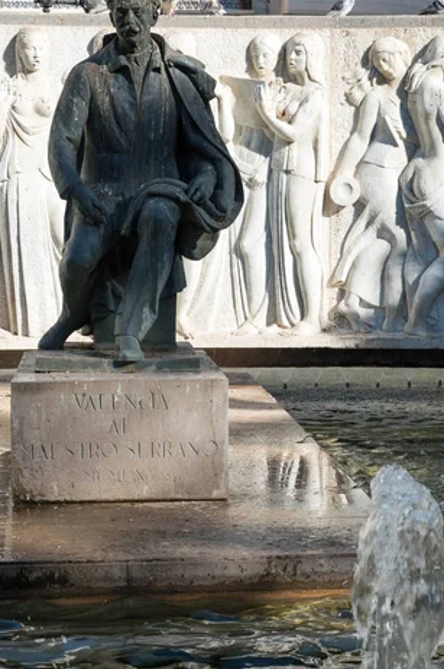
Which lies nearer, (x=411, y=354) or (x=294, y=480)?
(x=294, y=480)

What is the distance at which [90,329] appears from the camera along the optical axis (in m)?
8.05

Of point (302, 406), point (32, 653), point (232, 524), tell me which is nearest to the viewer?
point (32, 653)

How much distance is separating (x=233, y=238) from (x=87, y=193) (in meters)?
5.16

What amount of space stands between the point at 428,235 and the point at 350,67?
1237mm

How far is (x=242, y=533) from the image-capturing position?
6629 millimetres

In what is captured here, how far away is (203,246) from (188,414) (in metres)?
0.88

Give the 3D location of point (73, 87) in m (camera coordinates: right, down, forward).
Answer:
(-0.61, -1.00, 7.62)

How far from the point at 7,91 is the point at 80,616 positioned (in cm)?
672

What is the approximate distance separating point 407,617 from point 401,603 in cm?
6

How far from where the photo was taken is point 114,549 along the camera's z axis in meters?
6.38

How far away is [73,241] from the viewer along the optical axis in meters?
7.58

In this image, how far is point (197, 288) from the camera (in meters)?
12.6

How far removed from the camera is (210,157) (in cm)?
770

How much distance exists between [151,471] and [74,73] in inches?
66.4

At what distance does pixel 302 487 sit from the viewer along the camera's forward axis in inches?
297

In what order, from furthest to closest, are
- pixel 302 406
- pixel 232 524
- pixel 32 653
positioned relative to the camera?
1. pixel 302 406
2. pixel 232 524
3. pixel 32 653

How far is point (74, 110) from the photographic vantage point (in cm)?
762

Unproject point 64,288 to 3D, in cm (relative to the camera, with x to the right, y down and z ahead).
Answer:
(-65, -19, 772)

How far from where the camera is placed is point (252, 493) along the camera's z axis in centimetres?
742

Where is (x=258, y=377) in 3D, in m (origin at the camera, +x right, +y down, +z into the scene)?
(0.25, 0.30, 13.06)

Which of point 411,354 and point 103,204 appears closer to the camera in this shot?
point 103,204

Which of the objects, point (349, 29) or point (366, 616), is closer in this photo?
point (366, 616)
